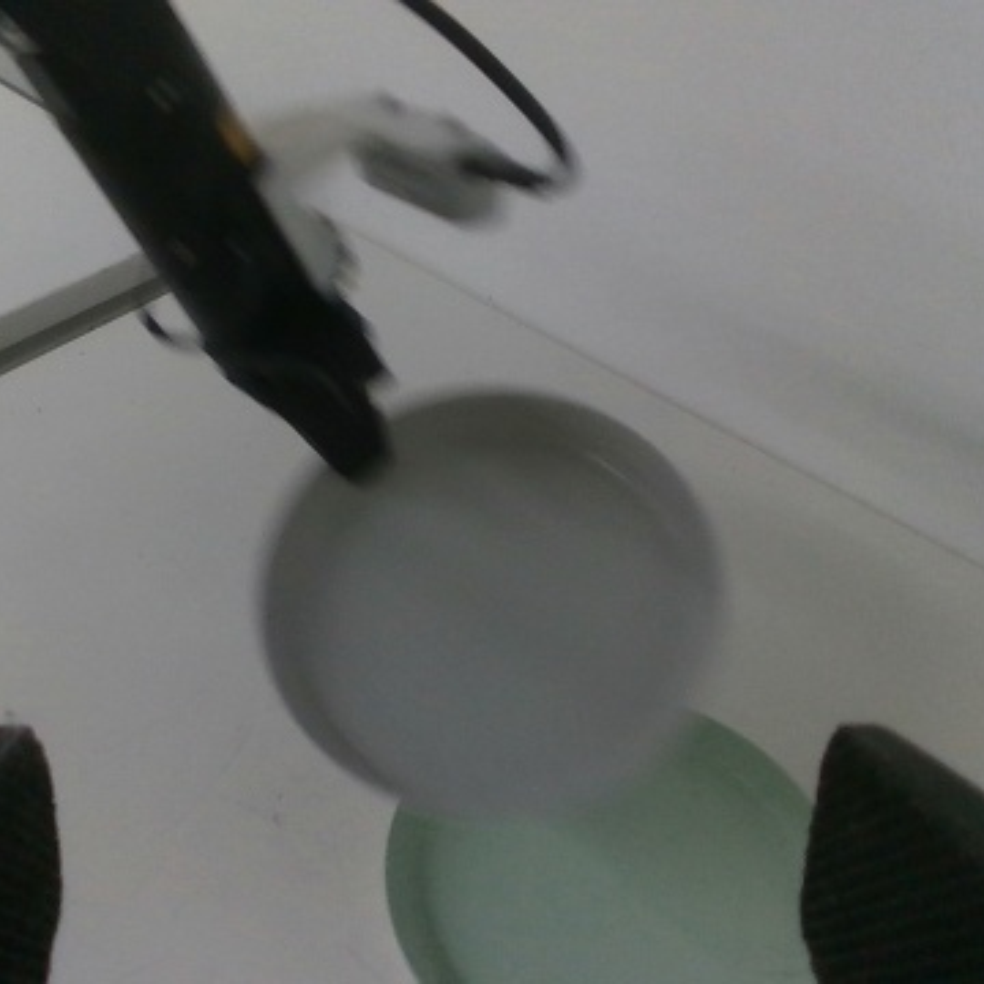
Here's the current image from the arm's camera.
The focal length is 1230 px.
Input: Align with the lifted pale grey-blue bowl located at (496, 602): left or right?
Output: right
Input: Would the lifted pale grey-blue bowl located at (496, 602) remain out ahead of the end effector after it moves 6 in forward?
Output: yes
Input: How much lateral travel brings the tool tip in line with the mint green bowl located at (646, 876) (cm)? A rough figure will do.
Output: 11 cm to the right
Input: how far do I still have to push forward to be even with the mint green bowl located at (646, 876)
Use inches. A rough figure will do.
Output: 13 in
